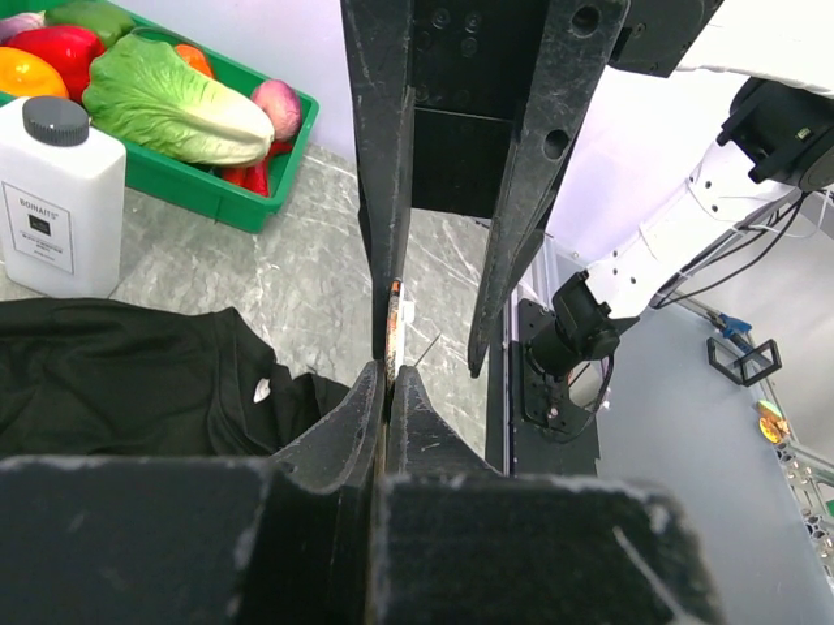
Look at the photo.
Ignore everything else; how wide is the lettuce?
Just about 3.5 inches.
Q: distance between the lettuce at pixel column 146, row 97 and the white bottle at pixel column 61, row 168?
Best guess: 8.0 inches.
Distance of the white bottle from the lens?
13.1 inches, roughly.
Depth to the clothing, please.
Roughly 16.2 inches from the viewpoint.
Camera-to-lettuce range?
It's roughly 19.5 inches from the lens.
